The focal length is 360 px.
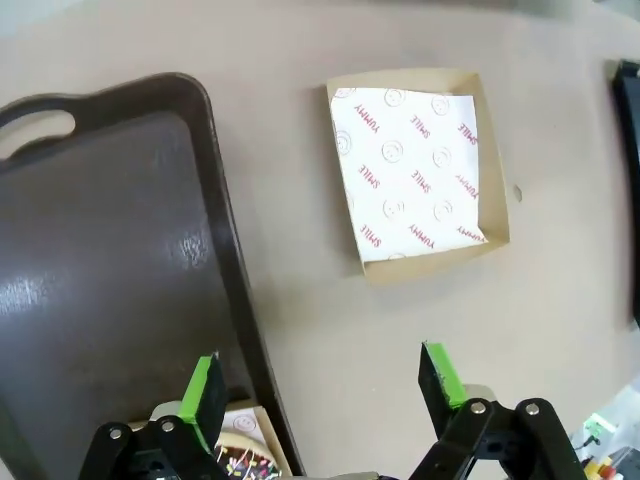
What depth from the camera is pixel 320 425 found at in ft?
0.909

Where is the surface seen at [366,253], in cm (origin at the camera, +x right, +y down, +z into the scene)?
(3.5, 0.7, 26.8)

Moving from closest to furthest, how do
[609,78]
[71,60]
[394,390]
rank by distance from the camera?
[71,60], [394,390], [609,78]

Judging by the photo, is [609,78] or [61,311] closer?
[61,311]

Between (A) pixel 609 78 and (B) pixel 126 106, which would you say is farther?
(A) pixel 609 78

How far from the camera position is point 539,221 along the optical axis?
30.8 cm

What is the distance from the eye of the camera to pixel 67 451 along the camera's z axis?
227 mm

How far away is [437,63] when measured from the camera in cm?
26.9

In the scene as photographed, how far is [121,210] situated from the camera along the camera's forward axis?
0.225 m

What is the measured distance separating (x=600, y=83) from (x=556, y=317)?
0.296 meters

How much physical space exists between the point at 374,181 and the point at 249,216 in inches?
3.74

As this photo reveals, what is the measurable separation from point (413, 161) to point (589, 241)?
0.815 ft

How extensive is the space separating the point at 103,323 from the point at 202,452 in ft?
0.648

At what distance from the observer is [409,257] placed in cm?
27.7

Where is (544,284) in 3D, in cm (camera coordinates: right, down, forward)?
(22.8, 4.0, 31.7)

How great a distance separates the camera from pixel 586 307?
34.1 cm

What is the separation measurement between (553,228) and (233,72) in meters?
0.326

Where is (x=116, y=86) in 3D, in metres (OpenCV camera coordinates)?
(-0.132, -0.103, 0.196)

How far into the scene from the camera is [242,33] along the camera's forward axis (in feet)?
0.764

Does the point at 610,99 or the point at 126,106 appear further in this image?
the point at 610,99

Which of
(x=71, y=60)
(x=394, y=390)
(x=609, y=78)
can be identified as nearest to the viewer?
(x=71, y=60)

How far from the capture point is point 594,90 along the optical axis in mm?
318

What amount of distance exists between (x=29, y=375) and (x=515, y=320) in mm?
441
